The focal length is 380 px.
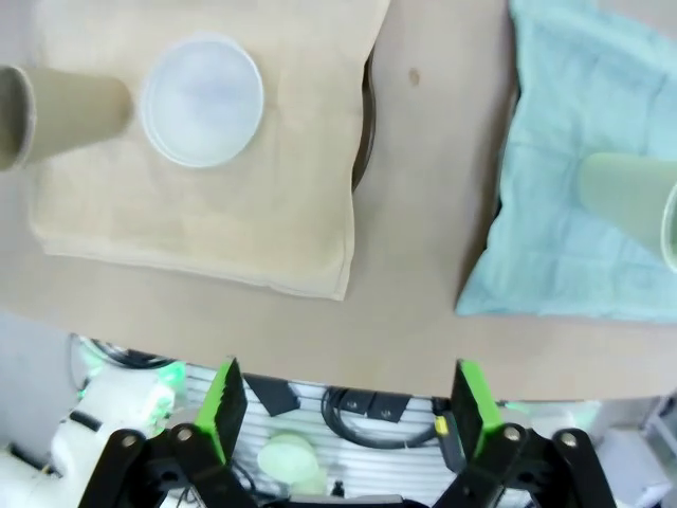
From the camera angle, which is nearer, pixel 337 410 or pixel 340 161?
pixel 340 161

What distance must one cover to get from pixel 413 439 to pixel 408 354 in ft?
1.105

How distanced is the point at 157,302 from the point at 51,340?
180.3 cm

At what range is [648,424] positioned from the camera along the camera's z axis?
1.630m

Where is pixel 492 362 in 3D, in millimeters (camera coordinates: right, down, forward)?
(188, 122, 437)

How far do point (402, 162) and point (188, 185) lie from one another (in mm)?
216

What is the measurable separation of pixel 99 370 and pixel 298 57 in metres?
0.628

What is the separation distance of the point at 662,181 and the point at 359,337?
342mm

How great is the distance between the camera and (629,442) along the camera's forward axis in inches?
59.21

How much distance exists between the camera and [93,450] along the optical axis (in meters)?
0.439

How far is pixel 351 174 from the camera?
34.2 cm

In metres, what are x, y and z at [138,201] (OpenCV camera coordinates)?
(-0.220, -0.067, 0.376)

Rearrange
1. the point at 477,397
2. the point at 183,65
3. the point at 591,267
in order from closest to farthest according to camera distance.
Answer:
the point at 477,397 → the point at 183,65 → the point at 591,267

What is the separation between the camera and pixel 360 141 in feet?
1.130

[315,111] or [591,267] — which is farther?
[591,267]

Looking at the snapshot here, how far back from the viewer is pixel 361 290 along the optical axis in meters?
0.410

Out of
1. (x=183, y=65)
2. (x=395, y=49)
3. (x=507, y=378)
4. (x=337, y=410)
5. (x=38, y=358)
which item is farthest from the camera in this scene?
(x=38, y=358)

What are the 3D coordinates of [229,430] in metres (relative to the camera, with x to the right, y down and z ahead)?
(-0.035, 0.052, 0.109)

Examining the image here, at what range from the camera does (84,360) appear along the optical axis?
63.4 cm

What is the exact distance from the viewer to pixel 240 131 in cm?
33.0

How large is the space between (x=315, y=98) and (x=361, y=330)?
251 mm

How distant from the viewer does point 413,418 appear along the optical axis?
25.70 inches

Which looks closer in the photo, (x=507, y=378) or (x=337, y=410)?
(x=507, y=378)
